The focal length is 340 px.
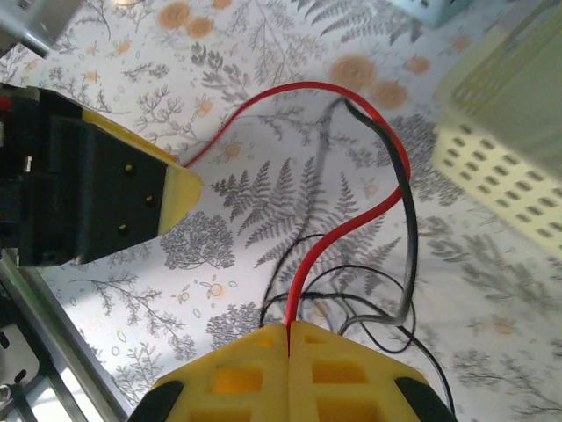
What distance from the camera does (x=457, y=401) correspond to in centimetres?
21.3

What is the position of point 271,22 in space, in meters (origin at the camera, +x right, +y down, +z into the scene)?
(-0.012, -0.192, 0.348)

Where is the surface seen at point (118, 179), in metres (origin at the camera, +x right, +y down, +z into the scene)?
(-0.071, -0.013, 0.145)

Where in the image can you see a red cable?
(351, 226)

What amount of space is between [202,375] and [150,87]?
1.128 ft

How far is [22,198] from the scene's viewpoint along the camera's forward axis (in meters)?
0.13

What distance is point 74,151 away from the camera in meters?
0.14

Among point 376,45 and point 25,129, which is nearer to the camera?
point 25,129

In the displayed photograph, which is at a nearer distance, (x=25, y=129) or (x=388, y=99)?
(x=25, y=129)

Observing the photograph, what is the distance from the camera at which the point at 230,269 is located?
268 millimetres

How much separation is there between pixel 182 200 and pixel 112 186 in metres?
0.04

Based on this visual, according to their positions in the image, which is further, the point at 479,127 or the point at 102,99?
the point at 102,99

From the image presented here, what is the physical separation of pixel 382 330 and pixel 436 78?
213mm

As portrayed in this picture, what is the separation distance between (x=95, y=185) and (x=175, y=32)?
0.966 feet

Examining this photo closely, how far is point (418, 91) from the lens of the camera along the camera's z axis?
29.1cm

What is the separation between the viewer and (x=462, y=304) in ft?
0.76

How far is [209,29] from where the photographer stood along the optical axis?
360mm

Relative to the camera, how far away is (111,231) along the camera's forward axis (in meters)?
0.15
